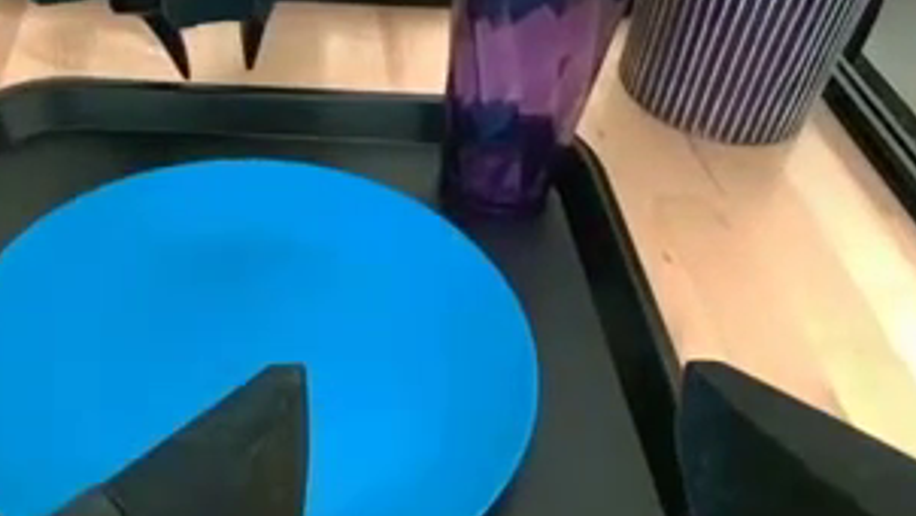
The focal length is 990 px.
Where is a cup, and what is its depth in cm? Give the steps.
Pixel: (538, 40)
Edge pixels: (451, 45), (605, 56)
Apparent size = sqrt((605 - 451)^2 + (56 - 45)^2) = 154 px
Actual size: about 7.2 cm
Distance = focal length * actual size / apparent size = 990 * 7.2 / 154 = 46.3 cm
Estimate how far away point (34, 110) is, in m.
0.538
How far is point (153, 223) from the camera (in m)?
0.469
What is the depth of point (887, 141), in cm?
60.1
